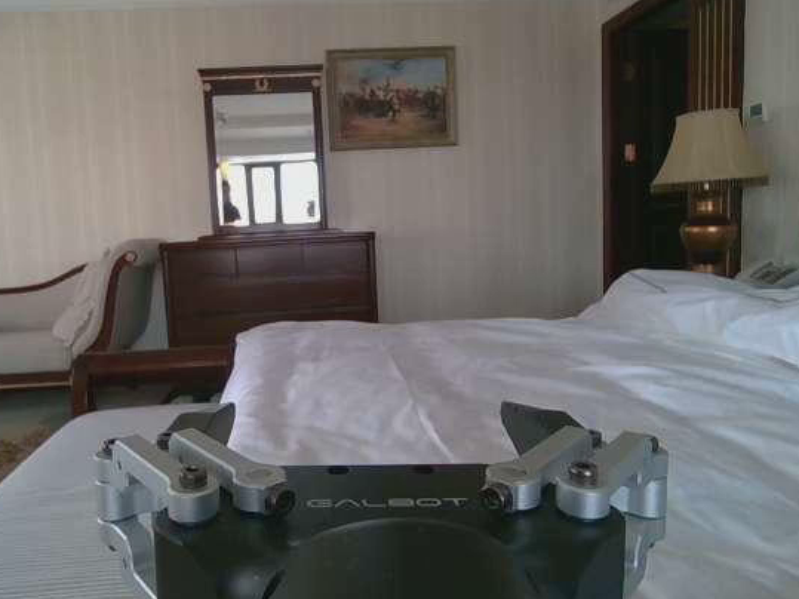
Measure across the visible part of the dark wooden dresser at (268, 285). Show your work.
Physical size: about 112.6 cm
Endpoints: (167, 294), (374, 276)
Size in the image = sqrt((374 - 167)^2 + (294 - 276)^2) = 208 px
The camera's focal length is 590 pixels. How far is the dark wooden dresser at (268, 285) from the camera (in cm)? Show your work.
Distance from the camera = focal length * physical size / size in the image = 590 * 112.6 / 208 = 319.4 cm
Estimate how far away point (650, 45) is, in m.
3.510
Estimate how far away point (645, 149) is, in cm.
357.0
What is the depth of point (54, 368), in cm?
289.6
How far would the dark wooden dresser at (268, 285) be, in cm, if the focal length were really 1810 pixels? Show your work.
Distance from the camera = focal length * physical size / size in the image = 1810 * 112.6 / 208 = 979.8 cm
